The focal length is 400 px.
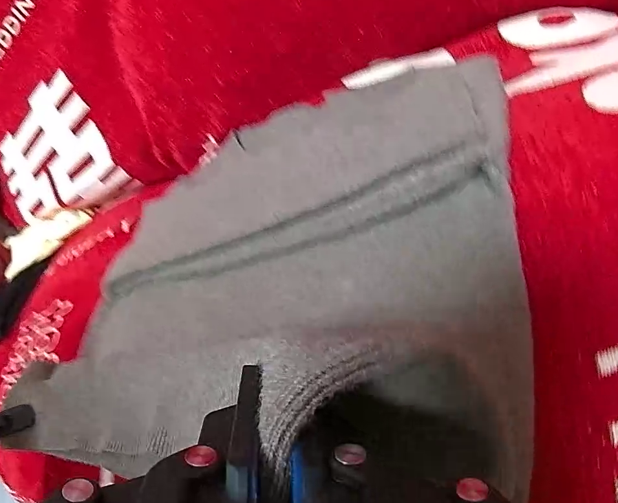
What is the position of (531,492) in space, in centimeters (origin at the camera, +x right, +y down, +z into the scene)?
(8.4, 8.5, 10.9)

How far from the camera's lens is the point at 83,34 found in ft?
1.471

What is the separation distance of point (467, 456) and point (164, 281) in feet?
0.982

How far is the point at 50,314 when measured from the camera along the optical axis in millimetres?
503

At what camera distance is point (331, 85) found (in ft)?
1.356

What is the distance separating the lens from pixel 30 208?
0.681 m

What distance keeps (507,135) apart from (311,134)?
0.610 ft

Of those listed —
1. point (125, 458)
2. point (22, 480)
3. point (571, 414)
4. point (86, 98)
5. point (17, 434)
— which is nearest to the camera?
point (571, 414)

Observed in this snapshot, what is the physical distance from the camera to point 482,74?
26.6cm

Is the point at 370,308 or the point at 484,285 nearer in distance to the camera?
the point at 484,285

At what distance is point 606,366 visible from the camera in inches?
4.73

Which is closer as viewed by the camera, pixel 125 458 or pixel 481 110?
pixel 125 458

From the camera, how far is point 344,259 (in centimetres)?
23.2

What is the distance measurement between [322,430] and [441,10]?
1.231 ft

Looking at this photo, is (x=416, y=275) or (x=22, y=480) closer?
(x=416, y=275)

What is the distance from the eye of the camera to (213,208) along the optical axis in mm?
362

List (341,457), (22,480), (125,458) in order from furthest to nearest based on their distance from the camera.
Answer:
(22,480) → (125,458) → (341,457)

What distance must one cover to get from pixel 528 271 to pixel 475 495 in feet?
0.431

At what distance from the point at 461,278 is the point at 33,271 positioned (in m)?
0.766

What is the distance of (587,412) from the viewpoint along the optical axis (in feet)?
0.374

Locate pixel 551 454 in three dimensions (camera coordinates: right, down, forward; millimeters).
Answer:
(92, 72, 113)

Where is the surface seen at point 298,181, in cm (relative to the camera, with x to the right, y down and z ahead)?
(-0.8, -5.3, 29.9)

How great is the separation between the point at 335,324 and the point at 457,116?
154 mm
